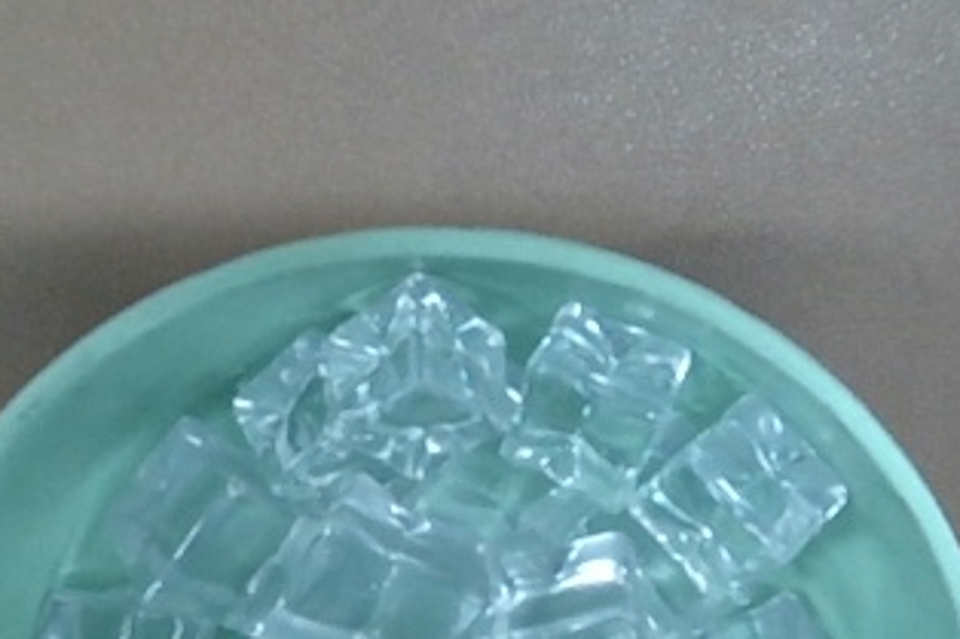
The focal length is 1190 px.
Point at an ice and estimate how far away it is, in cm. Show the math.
Position in the image: (741, 499)
Opposite edges: (688, 444), (790, 558)
Size in pixels = √((790 − 688)² + (558 − 444)²) = 153 px
Actual size ≈ 2.0 cm
Distance = focal length × actual size / size in pixels = 1190 × 2.0 / 153 = 15.6 cm
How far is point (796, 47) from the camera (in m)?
0.177
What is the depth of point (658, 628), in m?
0.162
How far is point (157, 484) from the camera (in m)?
0.161
